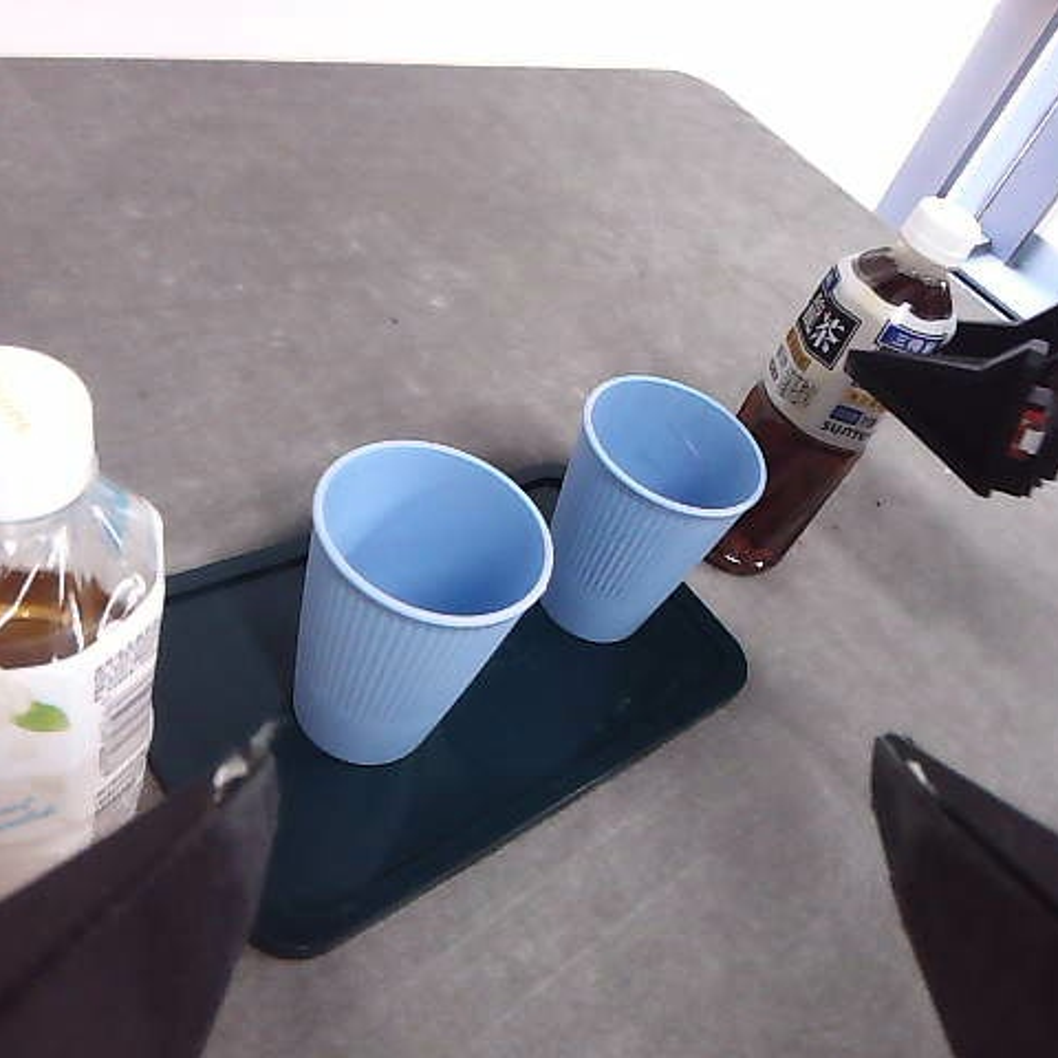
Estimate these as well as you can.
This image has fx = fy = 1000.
### Measure the width of the cup @ (430,545) from the image. I need it in cm.
7.3 centimeters

### Looking at this photo, what's the depth of the bottle @ (884,296)? I need it in cm.
43.6 centimeters

### Measure longest side of the cup @ (430,545). I need it in cm.
12.1 centimeters

